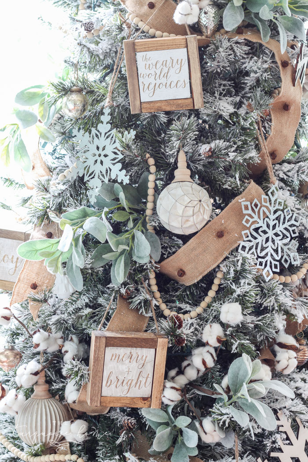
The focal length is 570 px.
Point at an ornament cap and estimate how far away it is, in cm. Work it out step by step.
Position in the image: (182, 169)
Endpoints: (181, 149), (182, 181)
Size in pixels = √((182 - 181)² + (181 - 149)²) = 32 px
Physical size ≈ 5.6 cm
Depth = focal length · physical size / size in pixels = 570 · 5.6 / 32 = 99.8 cm
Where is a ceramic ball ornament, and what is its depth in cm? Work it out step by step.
Position in the image: (183, 203)
Endpoints: (181, 150), (186, 234)
Size in pixels = √((186 - 181)² + (234 - 150)²) = 84 px
Physical size ≈ 14.4 cm
Depth = focal length · physical size / size in pixels = 570 · 14.4 / 84 = 97.7 cm
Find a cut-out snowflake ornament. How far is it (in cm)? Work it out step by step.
Position in the image: (270, 233)
Endpoints: (270, 188), (271, 276)
Size in pixels = √((271 - 270)² + (276 - 188)²) = 88 px
Physical size ≈ 15.7 cm
Depth = focal length · physical size / size in pixels = 570 · 15.7 / 88 = 101.7 cm
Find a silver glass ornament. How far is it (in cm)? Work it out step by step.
Position in the image: (208, 20)
Endpoints: (206, 36), (211, 5)
Size in pixels = √((211 - 206)² + (36 - 5)²) = 31 px
Physical size ≈ 5.9 cm
Depth = focal length · physical size / size in pixels = 570 · 5.9 / 31 = 108.5 cm
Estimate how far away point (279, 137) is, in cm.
108.7
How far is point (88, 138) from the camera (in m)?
1.04
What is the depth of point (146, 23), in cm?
102.3
